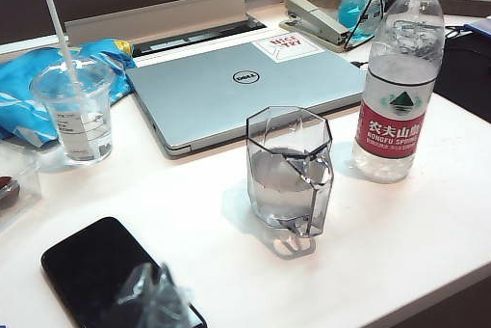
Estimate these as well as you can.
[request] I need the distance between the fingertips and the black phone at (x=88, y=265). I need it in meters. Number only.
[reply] 0.335
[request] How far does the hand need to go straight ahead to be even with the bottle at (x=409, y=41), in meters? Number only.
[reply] 0.319
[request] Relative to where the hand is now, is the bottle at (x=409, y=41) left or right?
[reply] right
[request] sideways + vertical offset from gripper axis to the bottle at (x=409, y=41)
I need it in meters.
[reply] 0.202 to the right, 0.063 down
